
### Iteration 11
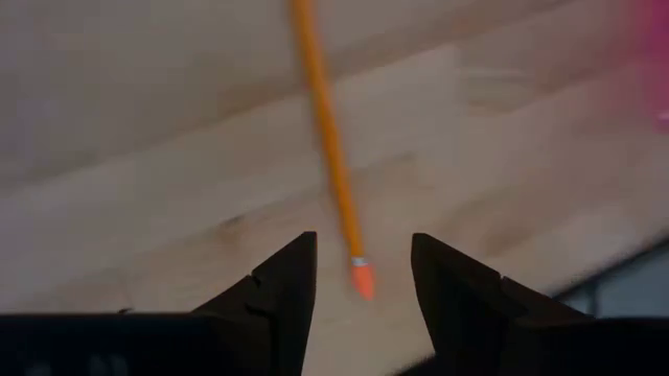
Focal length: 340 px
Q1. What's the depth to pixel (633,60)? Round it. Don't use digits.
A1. twenty-one centimetres

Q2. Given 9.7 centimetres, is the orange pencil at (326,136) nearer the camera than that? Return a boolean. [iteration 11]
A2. false

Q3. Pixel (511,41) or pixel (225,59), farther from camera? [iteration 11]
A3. pixel (511,41)


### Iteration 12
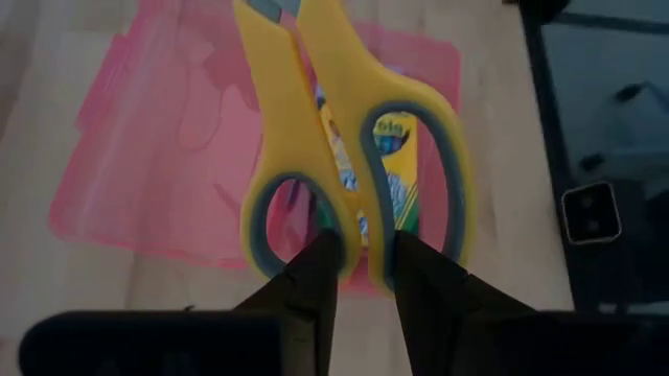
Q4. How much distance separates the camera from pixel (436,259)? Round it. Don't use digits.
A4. eight centimetres

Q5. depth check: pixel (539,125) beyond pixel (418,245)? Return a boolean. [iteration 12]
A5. true


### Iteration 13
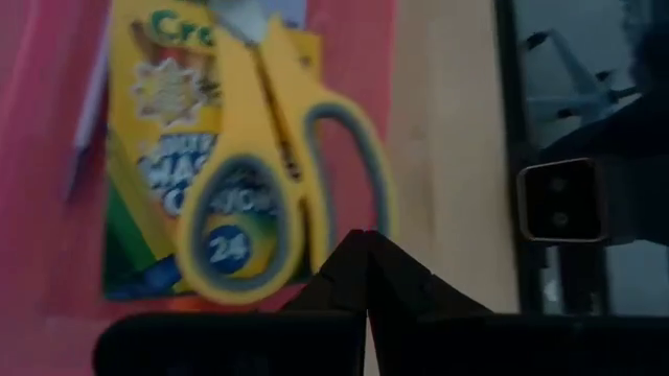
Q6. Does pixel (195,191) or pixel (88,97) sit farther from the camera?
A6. pixel (88,97)

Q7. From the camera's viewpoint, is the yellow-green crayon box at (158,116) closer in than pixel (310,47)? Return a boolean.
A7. true


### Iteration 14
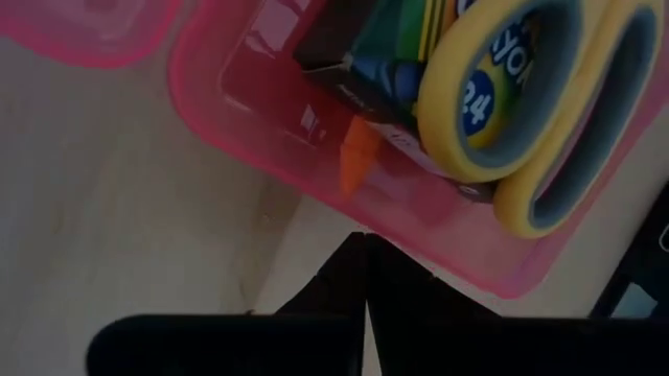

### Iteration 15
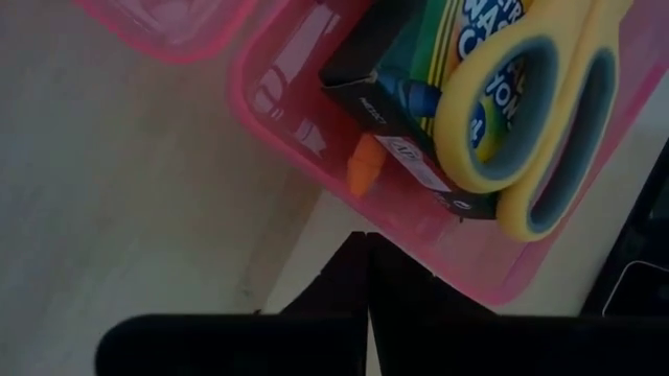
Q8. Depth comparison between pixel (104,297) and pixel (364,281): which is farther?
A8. pixel (104,297)

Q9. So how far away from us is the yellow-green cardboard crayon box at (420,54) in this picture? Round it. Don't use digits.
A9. nine centimetres

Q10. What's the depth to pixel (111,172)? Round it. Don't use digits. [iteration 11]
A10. fifteen centimetres

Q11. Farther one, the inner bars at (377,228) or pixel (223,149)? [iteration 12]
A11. pixel (223,149)

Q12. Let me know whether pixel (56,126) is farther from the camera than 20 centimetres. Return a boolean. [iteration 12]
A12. true

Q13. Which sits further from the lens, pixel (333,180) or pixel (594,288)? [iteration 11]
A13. pixel (594,288)

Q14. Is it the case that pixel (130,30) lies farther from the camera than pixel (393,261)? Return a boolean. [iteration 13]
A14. true

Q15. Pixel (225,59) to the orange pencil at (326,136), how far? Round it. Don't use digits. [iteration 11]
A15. six centimetres

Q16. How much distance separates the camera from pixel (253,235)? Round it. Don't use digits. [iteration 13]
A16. twelve centimetres

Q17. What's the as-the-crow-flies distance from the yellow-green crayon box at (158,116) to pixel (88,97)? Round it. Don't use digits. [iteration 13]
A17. five centimetres

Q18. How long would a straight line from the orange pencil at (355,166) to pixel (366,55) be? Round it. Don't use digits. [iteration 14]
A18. five centimetres

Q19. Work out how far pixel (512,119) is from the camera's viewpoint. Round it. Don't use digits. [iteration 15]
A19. ten centimetres

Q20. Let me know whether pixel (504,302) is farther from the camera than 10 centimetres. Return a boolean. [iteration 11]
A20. false

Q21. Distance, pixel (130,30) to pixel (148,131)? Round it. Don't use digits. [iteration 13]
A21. three centimetres

